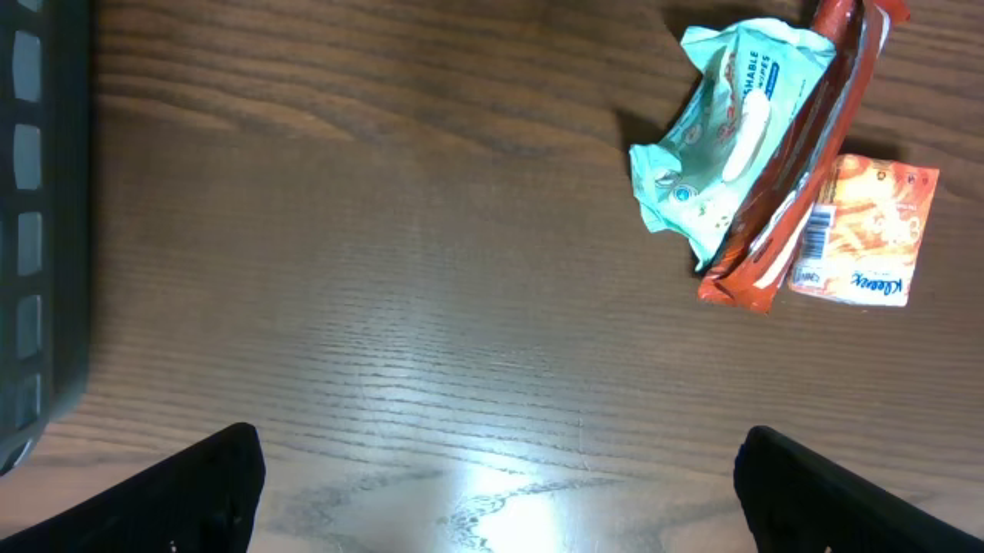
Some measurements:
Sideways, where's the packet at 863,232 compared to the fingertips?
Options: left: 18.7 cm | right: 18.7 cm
right: 18.7 cm
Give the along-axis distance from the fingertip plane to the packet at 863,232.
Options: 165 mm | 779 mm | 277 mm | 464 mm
165 mm
